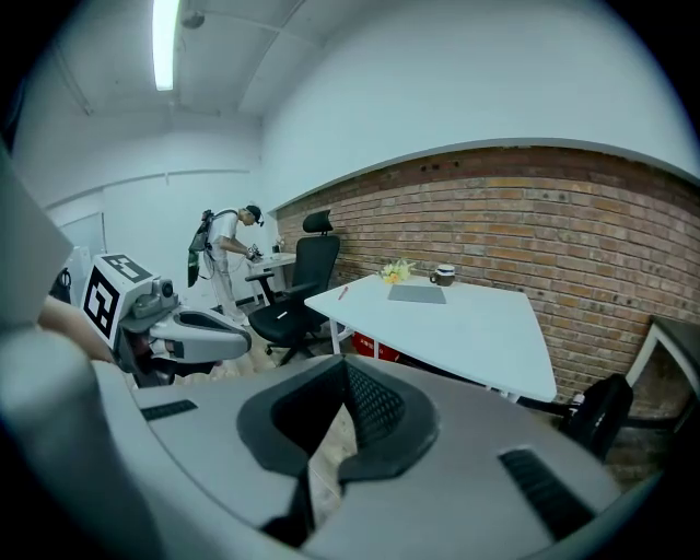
camera to the desk @ (x=481, y=328) distance pls
Use cm. Answer: 38.3 centimetres
What's farther from the viewpoint: the surface at (x=380, y=254) or the surface at (x=416, y=265)? Answer: the surface at (x=380, y=254)
Let me know the depth of the surface at (x=459, y=306). Use cm. Answer: 52.1 centimetres
How far away does the pen @ (x=343, y=291) sit from the point where this was shot? Use cm. Answer: 75.6 centimetres
Depth to the surface at (x=294, y=197), please. Use cm. Answer: 169.1 centimetres
Please tell me the depth of the surface at (x=325, y=201) as seen from the camera. Use cm. Answer: 155.3 centimetres
is the surface at (x=261, y=298) closer than 100 centimetres to the camera Answer: no
